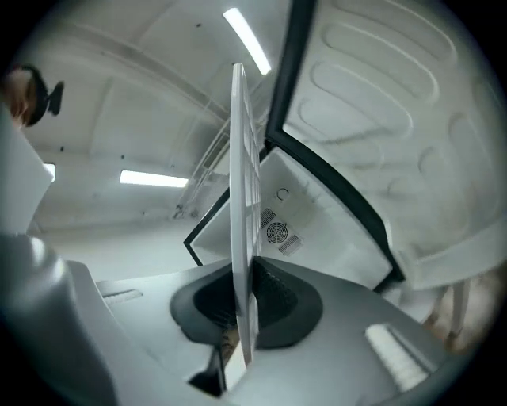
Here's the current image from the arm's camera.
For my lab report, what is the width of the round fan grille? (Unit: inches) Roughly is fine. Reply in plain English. That'd be about 3 inches.
